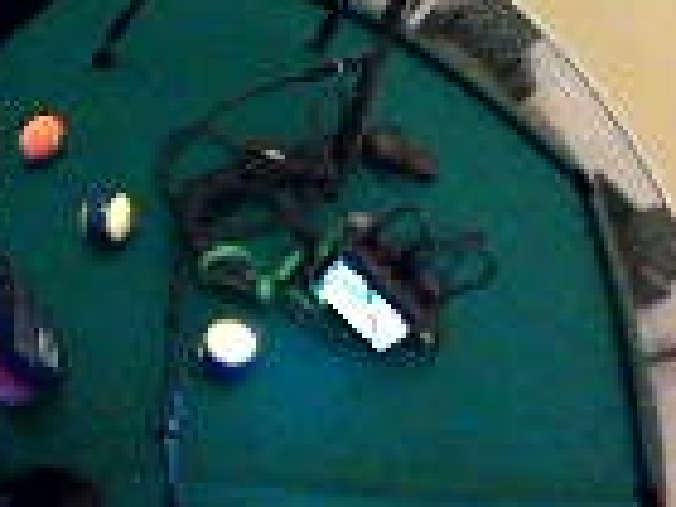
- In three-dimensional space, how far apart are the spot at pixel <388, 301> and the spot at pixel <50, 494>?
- 16.0 inches
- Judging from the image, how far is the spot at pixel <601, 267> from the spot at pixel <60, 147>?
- 51.8 inches
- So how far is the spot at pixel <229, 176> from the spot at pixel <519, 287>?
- 22.5 inches
